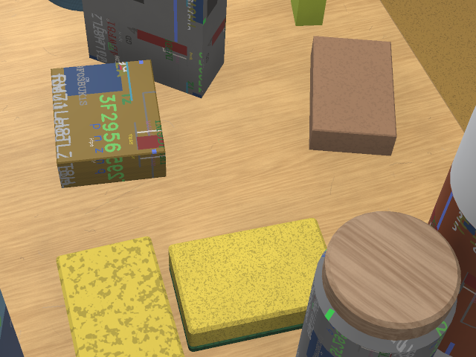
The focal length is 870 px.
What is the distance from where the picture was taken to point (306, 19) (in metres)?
0.679

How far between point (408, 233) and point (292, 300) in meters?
0.126

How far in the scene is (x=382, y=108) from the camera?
607 millimetres

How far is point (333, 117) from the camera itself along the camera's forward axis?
1.968ft

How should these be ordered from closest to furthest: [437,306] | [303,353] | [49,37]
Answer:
1. [437,306]
2. [303,353]
3. [49,37]

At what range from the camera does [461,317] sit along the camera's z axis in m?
0.446

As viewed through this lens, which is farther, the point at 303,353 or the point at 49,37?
the point at 49,37

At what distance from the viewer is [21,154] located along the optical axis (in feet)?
1.960

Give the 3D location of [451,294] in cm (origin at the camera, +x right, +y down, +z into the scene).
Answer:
(9.4, 5.1, 38.4)

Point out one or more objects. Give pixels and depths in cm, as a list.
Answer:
- box (352, 96): 61.3 cm
- sponge (245, 282): 51.6 cm

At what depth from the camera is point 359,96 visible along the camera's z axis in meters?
0.613

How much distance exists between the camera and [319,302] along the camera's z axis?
401 millimetres

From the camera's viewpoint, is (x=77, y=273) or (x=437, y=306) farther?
(x=77, y=273)

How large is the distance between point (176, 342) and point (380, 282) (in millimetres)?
147

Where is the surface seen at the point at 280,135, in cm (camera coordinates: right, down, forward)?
(3.0, -3.0, 61.8)

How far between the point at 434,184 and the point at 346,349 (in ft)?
0.754

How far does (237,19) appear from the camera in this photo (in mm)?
686

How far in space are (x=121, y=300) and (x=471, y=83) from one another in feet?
3.807
